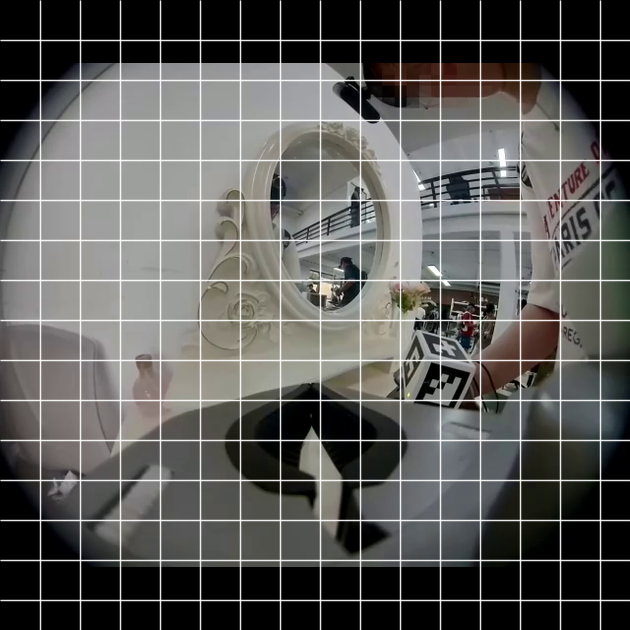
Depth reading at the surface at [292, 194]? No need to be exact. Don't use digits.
Thirty centimetres.
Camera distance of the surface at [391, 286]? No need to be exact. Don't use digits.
Fifty-six centimetres.
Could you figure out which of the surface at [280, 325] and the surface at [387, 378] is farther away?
The surface at [387, 378].
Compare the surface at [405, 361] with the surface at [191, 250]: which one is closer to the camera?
The surface at [405, 361].
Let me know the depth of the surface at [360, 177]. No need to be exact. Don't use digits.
Forty-three centimetres.
